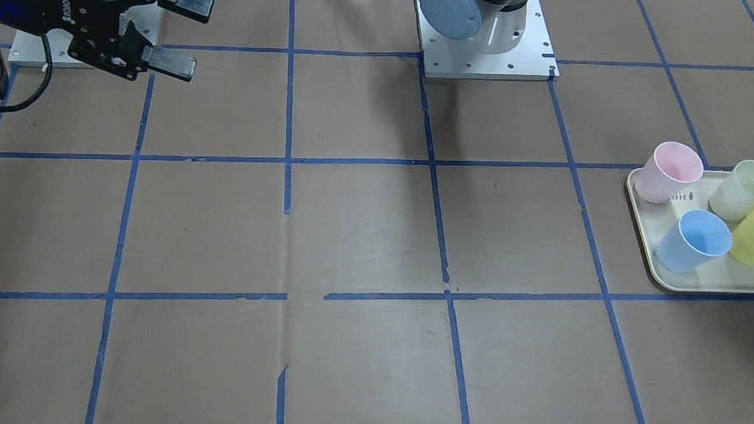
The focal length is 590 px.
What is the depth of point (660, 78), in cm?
109.9
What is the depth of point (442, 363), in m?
0.813
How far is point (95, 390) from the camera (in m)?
0.773
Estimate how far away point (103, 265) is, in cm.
86.2
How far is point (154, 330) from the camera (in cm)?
82.5
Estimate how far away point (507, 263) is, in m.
0.897
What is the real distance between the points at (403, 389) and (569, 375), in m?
0.234
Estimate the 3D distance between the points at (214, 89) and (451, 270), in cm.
51.6
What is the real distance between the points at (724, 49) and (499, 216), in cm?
63.6
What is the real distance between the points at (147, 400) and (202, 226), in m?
0.265
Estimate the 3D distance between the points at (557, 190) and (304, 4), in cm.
59.7
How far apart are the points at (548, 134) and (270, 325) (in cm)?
58.6
